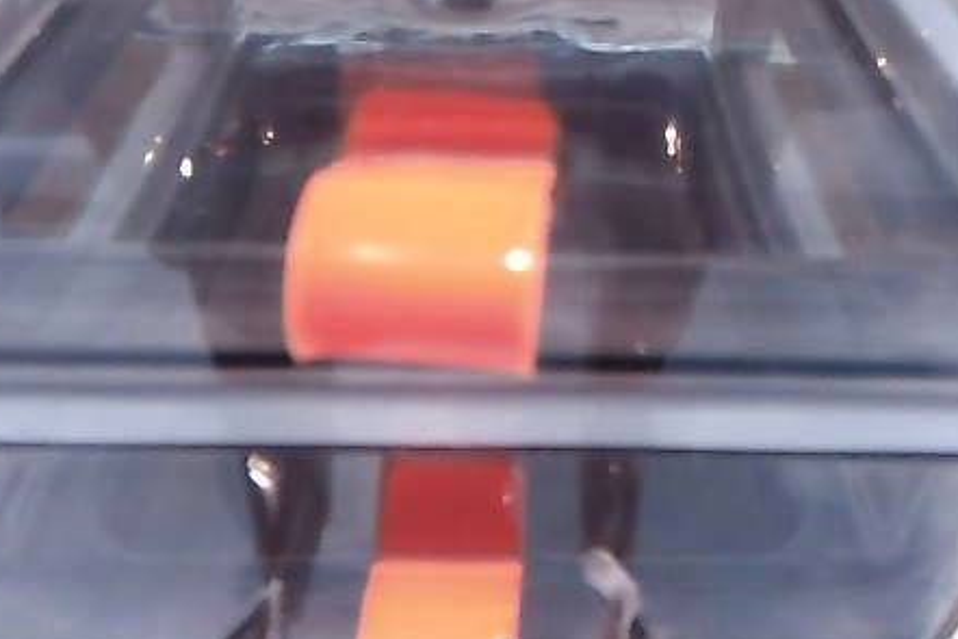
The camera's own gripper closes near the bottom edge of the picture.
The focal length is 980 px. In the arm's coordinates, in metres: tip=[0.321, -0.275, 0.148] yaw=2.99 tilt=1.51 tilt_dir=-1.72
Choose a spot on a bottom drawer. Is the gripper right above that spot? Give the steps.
Bottom drawer: at (154, 553)
Spot straight below the gripper: (444, 632)
Error right in the image ≈ -0.033 m
Error up in the image ≈ 0.013 m
Image right, in the arm's axes = (cos(yaw), sin(yaw)) = (cos(2.99), sin(2.99)) = (-0.989, 0.151)
Image up, in the arm's axes = (-sin(yaw), cos(yaw)) = (-0.151, -0.989)
Move = error right * image right + error up * image up = -0.033 * (-0.989, 0.151) + 0.013 * (-0.151, -0.989) = (0.031, -0.018) m
New position = tip + move = (0.321, -0.275) + (0.031, -0.018) = (0.352, -0.293) m
Length of the move = sqrt(0.031^2 + (-0.018)^2) = 0.036 m
Lined up (within 0.02 m)? 0.036 >= 0.02, so no
